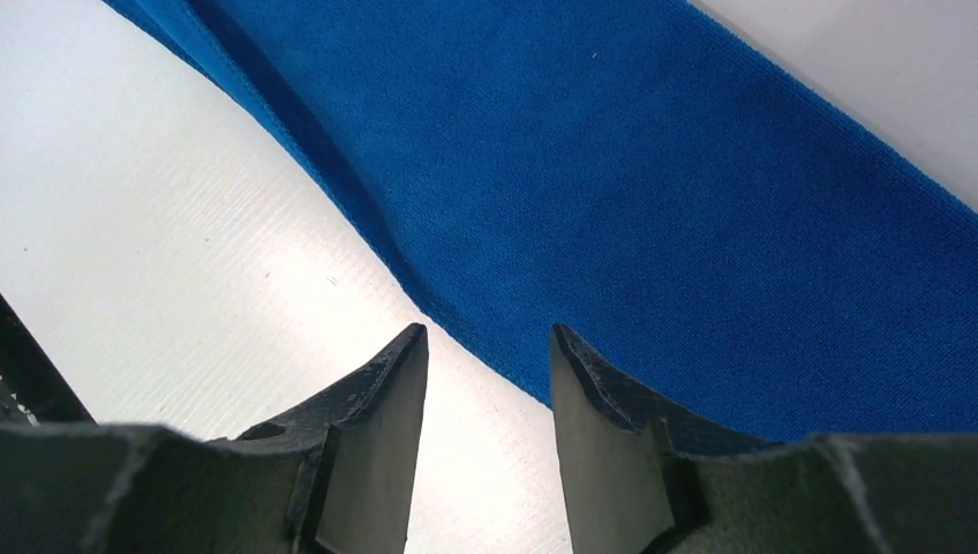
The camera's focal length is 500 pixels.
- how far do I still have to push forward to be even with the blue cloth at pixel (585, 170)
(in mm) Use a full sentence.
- The blue cloth at pixel (585, 170) lies ahead of the gripper tips, along the gripper axis, by 68 mm.
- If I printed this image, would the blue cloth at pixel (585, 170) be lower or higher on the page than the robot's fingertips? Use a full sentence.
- In the image, the blue cloth at pixel (585, 170) appears higher than the robot's fingertips.
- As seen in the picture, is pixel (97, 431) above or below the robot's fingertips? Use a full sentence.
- Pixel (97, 431) appears below the robot's fingertips in the picture.
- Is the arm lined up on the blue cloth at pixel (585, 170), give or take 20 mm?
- no
